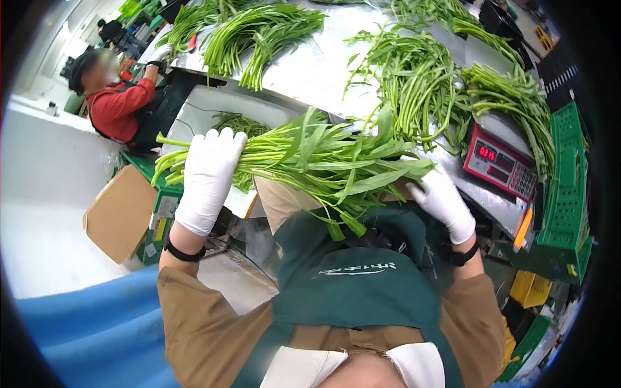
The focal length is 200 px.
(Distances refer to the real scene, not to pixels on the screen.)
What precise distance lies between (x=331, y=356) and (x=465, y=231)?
11.70 inches

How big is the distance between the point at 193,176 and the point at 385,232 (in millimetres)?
450

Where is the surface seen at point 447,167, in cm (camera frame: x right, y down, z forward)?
(36.0, -5.8, 38.3)

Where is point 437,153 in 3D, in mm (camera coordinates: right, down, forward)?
(332, -92, 391)

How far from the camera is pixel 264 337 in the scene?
0.618 ft

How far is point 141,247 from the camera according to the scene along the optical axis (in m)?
0.653

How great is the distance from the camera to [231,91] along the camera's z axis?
0.811 m

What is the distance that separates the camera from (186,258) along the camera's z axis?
27.8 cm

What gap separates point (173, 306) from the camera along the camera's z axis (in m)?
0.220

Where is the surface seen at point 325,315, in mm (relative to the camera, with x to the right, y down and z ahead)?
(34, 161, 222)

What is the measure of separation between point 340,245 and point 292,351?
31.0 cm

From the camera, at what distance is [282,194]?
20.64 inches

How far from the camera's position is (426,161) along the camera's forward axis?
30.3 centimetres

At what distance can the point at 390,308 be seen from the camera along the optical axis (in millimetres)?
212

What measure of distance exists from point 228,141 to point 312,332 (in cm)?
28.5

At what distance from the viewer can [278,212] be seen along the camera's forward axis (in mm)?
540
